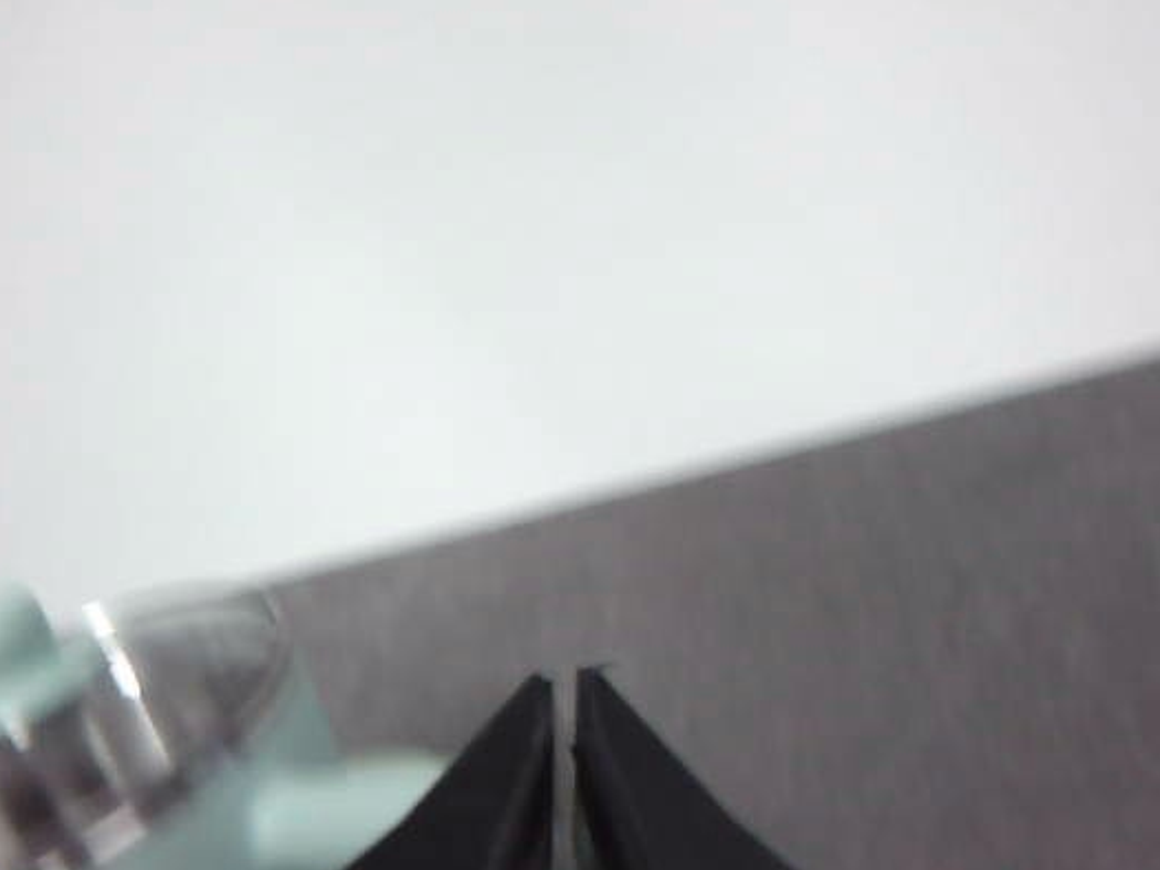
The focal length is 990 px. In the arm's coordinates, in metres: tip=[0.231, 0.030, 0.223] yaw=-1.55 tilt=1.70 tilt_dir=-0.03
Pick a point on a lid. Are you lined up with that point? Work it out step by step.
Lid: pixel (51, 745)
Where the gripper would land if lowered vertically: below the picture
Gap right in the picture ≈ -0.180 m
Gap up in the picture ≈ 0.171 m
Picture right, in the arm's axes = (cos(yaw), sin(yaw)) = (cos(-1.55), sin(-1.55)) = (0.021, -1.000)
Picture up, in the arm's axes = (-sin(yaw), cos(yaw)) = (1.000, 0.021)
Move = gap right · picture right + gap up · picture up = -0.180 · (0.021, -1.000) + 0.171 · (1.000, 0.021) = (0.167, 0.184) m
New position = tip + move = (0.231, 0.030) + (0.167, 0.184) = (0.398, 0.214) m
Distance to move = √(0.167² + 0.184²) = 0.248 m
Lined up (within 0.02 m)? 0.248 ≥ 0.02, so no
